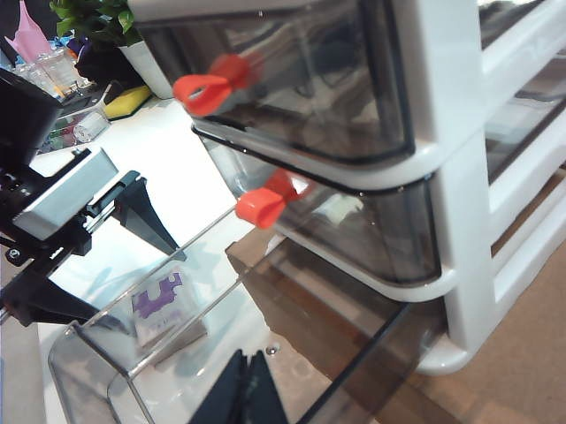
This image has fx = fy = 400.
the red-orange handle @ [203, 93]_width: 2 centimeters
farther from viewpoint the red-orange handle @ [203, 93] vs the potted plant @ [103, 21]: the potted plant
